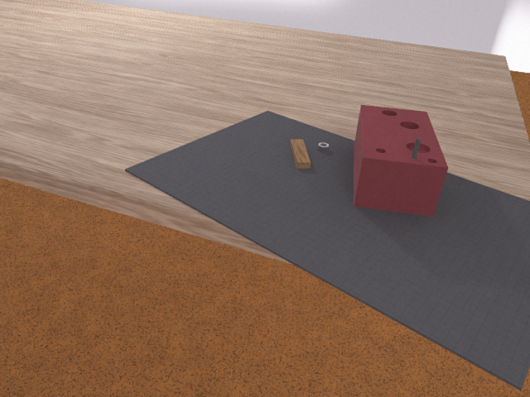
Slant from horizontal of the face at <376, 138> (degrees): 0
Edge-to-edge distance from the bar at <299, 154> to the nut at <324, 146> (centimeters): 1.8
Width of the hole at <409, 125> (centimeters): 2.1
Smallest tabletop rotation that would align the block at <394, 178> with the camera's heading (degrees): 8
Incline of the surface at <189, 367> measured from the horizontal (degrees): 0
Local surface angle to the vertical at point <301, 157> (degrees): 90
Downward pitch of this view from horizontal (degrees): 33
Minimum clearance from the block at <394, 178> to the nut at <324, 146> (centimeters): 3.3
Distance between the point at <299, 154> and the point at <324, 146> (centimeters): 4.3
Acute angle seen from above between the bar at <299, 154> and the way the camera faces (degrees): 6
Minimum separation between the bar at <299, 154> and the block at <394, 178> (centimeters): 5.2
